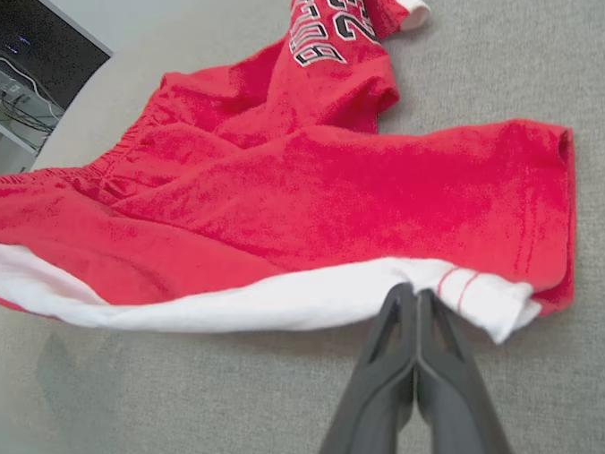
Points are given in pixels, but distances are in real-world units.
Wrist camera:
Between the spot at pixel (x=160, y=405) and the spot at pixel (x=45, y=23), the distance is 1739mm.
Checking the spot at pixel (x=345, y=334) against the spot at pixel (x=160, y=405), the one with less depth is the spot at pixel (x=345, y=334).
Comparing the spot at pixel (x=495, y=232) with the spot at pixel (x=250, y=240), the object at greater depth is the spot at pixel (x=250, y=240).
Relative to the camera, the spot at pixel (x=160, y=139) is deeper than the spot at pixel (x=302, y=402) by 103mm.
